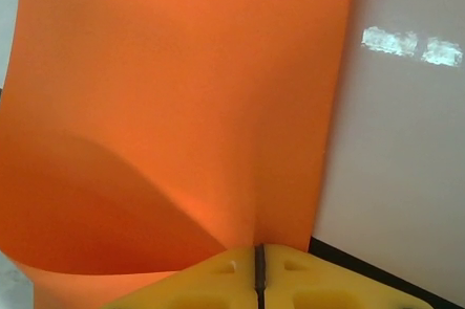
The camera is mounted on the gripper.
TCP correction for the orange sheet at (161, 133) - 2.3cm to the left and 2.5cm up
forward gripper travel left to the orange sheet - 1.6cm
